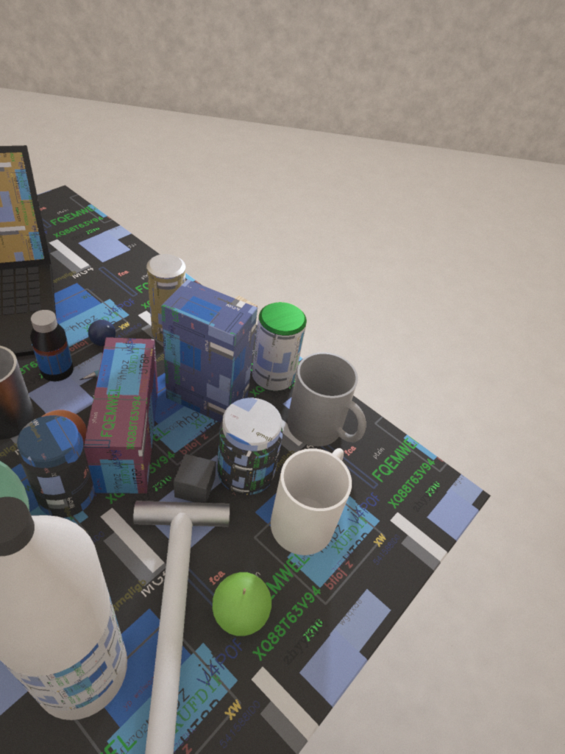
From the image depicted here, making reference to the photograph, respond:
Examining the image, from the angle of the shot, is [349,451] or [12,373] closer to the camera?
[12,373]

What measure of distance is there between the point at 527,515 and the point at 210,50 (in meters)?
2.627

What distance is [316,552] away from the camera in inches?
25.95

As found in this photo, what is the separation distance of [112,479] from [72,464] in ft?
0.258

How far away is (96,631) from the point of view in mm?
413

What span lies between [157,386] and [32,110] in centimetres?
273.1

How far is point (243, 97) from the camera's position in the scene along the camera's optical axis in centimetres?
298.5

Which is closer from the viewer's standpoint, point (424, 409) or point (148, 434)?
point (148, 434)

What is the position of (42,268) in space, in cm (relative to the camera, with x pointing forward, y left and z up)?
(92.3, 40.1, 18.1)

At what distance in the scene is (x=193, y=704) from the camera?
540 mm

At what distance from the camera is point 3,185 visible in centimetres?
85.3

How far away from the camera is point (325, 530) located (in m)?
0.617

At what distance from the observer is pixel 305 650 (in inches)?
23.03

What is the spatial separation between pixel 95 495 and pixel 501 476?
4.402 ft

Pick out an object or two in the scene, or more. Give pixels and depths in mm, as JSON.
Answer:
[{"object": "block", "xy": [194, 478], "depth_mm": 660}, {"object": "ball", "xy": [101, 331], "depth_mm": 811}]

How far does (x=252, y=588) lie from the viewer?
566mm

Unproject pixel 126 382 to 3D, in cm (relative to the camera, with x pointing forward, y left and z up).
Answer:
(66.8, 18.8, -0.7)

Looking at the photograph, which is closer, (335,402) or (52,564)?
(52,564)
